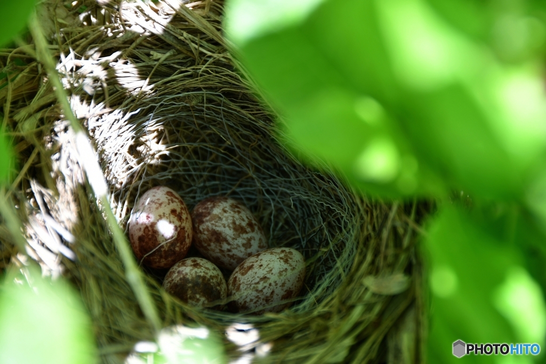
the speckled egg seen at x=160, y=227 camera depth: 12 cm
